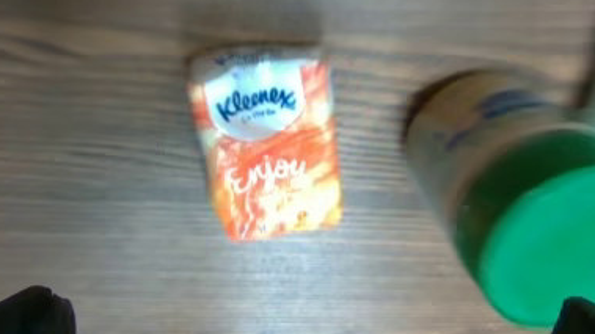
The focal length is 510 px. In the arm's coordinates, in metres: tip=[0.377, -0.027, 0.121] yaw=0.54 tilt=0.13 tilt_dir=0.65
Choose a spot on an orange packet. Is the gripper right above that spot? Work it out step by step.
Orange packet: at (259, 87)
Where the gripper would land: (269, 112)
Error right in the image ≈ -0.003 m
Error up in the image ≈ 0.010 m
Image right, in the arm's axes = (cos(yaw), sin(yaw)) = (cos(0.54), sin(0.54)) = (0.858, 0.514)
Image up, in the arm's axes = (-sin(yaw), cos(yaw)) = (-0.514, 0.858)
Move = error right · image right + error up · image up = -0.003 · (0.858, 0.514) + 0.010 · (-0.514, 0.858) = (-0.008, 0.007) m
Goal = tip + move = (0.377, -0.027) + (-0.008, 0.007) = (0.369, -0.020) m
Distance to move = √((-0.008)² + 0.007²) = 0.011 m
Lined up (within 0.02 m)? 0.011 < 0.02, so yes
